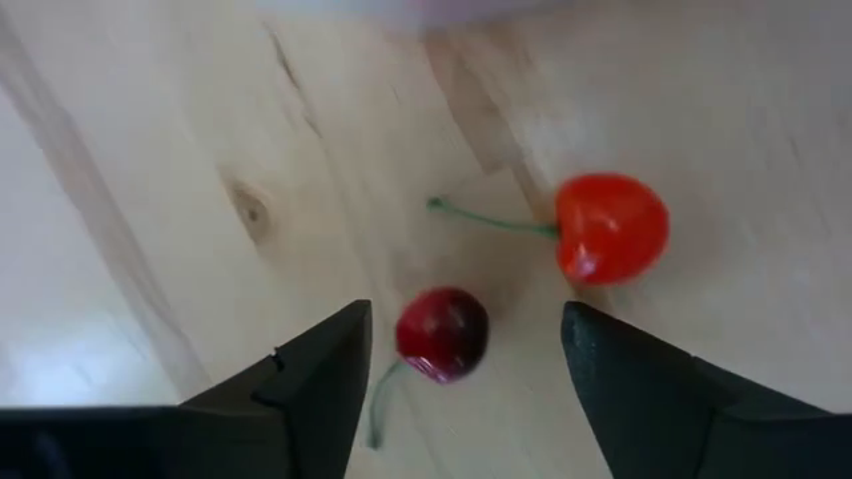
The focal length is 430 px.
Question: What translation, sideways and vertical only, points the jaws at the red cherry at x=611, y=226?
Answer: The offset is 0.029 metres right and 0.027 metres up.

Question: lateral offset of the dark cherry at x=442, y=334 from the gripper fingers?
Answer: Probably 0.007 metres left.

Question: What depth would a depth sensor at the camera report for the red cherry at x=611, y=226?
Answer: Around 0.093 metres.

